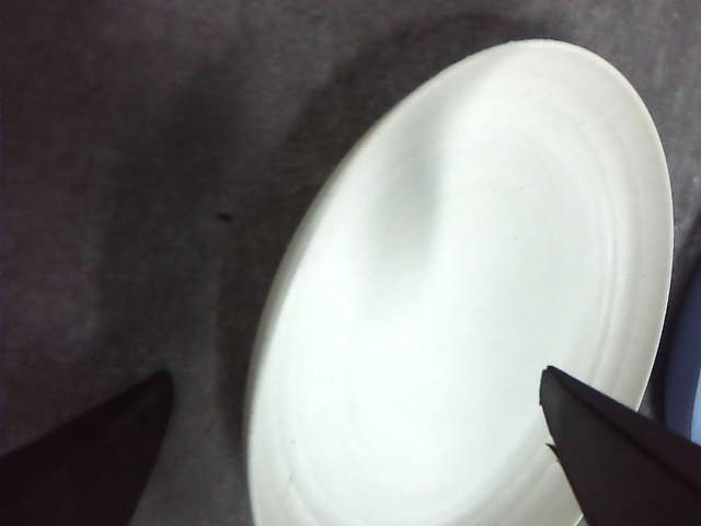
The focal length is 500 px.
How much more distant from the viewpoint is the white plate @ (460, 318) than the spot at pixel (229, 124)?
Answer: Approximately 2.5 in
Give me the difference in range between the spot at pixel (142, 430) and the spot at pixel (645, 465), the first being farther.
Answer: Approximately 1.0 in
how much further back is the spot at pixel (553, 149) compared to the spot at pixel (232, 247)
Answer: Approximately 2.4 in
